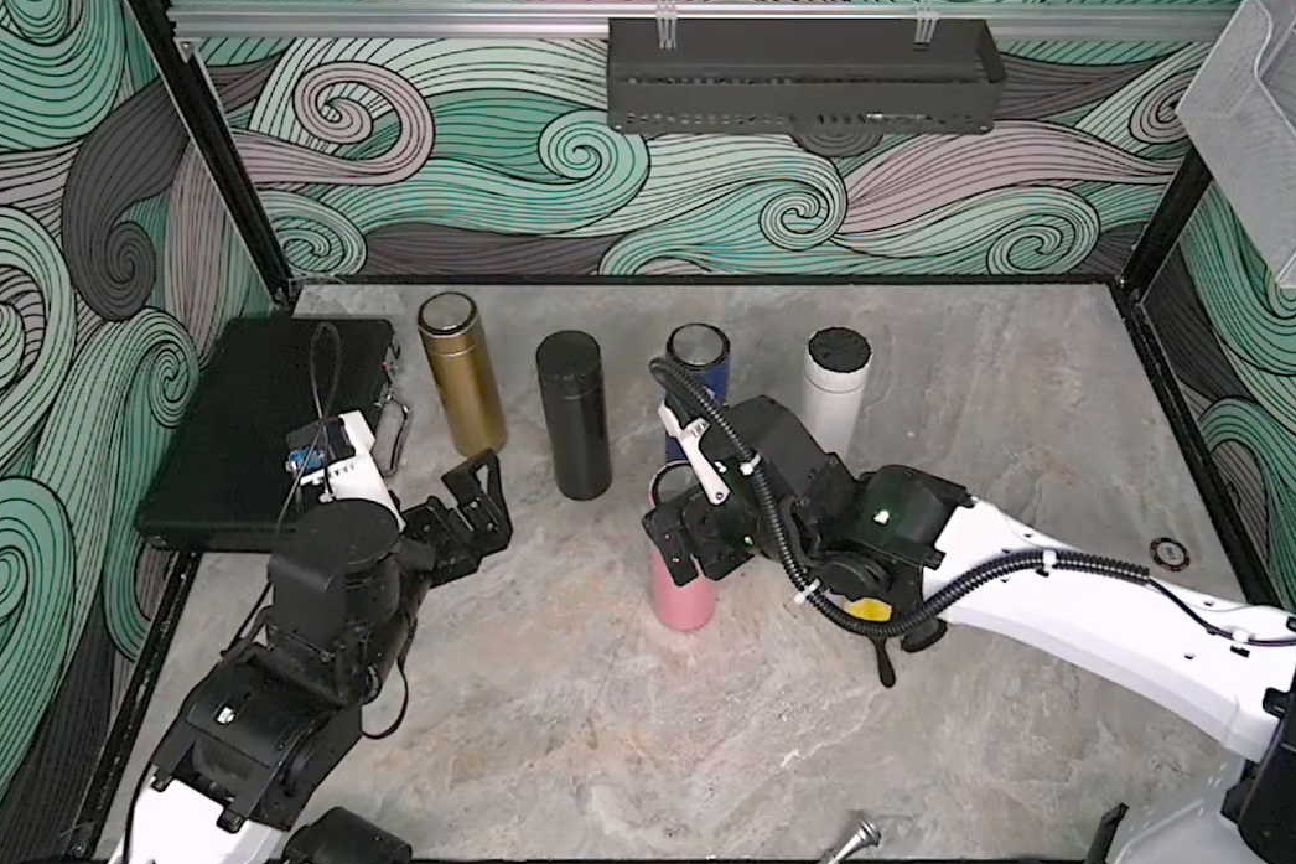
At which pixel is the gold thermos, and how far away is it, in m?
(452, 331), 0.894 m
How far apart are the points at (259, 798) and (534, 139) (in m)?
0.823
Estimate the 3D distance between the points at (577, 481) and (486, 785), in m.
0.321
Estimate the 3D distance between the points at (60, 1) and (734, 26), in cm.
64.5
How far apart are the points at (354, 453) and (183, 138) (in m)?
0.642
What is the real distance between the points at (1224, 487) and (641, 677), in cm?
74.0
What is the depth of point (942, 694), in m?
0.879
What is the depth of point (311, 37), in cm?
101.1
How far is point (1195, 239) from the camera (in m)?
1.148
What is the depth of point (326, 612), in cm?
49.5
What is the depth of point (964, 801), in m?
0.812
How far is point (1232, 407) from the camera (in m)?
1.083
